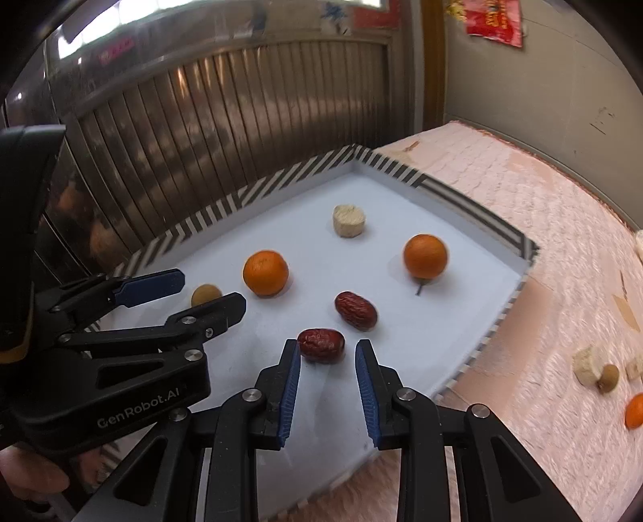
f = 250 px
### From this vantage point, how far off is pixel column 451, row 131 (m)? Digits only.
0.397

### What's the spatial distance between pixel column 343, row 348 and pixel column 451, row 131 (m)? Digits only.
0.515

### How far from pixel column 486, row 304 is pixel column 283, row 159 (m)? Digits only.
0.390

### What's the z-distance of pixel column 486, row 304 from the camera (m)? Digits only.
0.151

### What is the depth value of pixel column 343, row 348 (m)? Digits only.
0.137

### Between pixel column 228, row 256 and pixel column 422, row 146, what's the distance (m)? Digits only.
0.341

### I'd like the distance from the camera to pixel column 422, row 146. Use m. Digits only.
0.334

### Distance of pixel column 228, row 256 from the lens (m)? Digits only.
0.208

